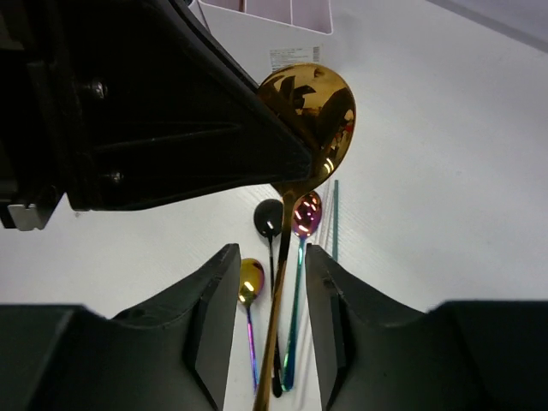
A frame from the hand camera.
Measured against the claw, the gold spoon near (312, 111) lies right.
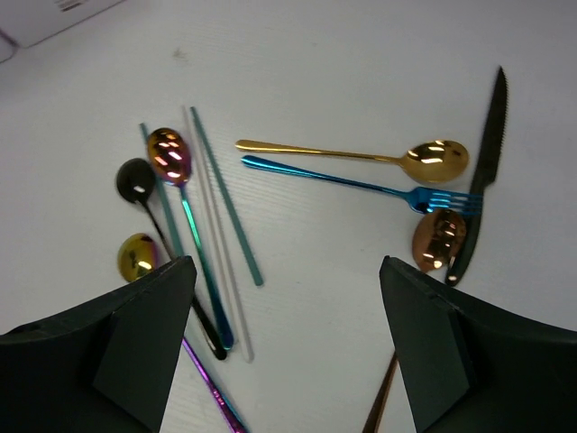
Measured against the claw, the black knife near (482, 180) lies right.
